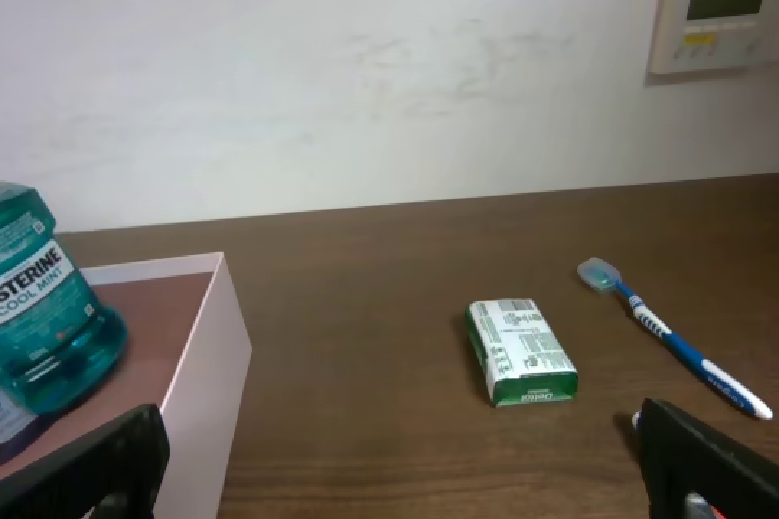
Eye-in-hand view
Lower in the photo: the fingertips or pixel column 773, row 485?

In the photo, pixel column 773, row 485 appears lower than the fingertips.

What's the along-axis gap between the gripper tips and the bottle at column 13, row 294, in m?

0.155 m or so.

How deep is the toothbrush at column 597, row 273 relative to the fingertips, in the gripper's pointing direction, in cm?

The toothbrush at column 597, row 273: 31.0 cm.

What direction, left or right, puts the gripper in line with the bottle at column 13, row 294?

That's left.

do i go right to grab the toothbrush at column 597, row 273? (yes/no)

Yes.

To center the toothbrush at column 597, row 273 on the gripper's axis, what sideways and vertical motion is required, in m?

The gripper should go 0.187 m to the right and 0.118 m down.

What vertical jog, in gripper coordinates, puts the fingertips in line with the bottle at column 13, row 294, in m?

The gripper's vertical error to the bottle at column 13, row 294, expressed in its own frame, is 0.056 m down.

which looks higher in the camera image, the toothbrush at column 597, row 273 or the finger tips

In the camera image, the toothbrush at column 597, row 273 appears higher than the finger tips.

